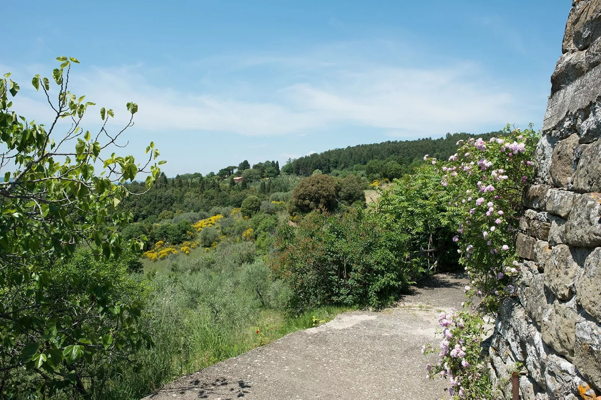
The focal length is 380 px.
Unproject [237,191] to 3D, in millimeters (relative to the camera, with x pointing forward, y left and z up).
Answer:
(45969, 7621, 967)

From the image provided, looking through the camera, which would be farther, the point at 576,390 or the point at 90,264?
the point at 90,264

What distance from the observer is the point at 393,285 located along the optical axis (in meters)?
7.92

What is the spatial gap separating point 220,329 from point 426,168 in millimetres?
6143

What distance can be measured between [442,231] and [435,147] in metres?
43.3

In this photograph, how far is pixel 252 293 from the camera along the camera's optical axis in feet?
37.9

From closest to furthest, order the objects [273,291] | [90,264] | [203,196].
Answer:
[90,264], [273,291], [203,196]

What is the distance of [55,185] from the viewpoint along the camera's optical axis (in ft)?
9.41

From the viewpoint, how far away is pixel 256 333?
653 cm

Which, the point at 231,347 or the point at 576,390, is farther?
the point at 231,347

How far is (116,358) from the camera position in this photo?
4.57m

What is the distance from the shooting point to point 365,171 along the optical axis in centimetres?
4728

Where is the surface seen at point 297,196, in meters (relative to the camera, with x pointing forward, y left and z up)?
(26.95, 0.22, 0.22)

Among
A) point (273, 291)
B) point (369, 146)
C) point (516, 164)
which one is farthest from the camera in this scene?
point (369, 146)

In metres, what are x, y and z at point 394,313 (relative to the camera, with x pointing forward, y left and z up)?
(7.08, -1.73, -2.09)

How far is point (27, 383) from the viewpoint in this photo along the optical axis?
434cm

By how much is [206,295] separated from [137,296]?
15.1 feet

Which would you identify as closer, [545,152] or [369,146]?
[545,152]

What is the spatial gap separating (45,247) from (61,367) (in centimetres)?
100

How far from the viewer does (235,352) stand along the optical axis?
549 centimetres

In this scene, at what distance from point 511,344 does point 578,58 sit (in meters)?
2.15

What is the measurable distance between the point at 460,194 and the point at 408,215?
538 cm

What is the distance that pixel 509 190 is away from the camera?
3.44m
